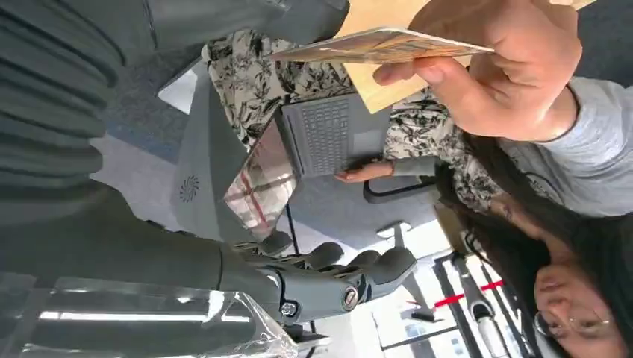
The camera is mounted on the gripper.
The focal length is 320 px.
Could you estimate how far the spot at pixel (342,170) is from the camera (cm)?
Roughly 86.7cm from the viewpoint.
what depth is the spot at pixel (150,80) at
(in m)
Approximately 1.240m.
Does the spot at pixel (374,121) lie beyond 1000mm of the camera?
No
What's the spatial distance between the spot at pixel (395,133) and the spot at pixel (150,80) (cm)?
Looks like 99.5cm.
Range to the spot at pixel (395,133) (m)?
Approximately 0.766m.
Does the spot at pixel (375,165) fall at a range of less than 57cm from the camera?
No
